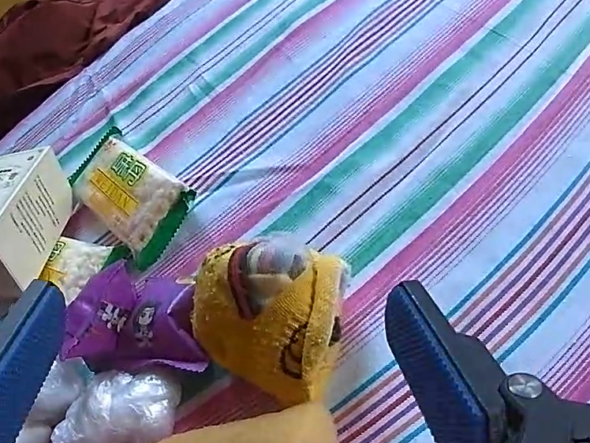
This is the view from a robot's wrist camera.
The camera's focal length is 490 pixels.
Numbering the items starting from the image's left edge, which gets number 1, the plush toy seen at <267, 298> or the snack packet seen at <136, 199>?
the snack packet

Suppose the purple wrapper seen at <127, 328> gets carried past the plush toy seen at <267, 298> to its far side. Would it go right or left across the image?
right

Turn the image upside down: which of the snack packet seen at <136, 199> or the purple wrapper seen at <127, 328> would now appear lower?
the snack packet

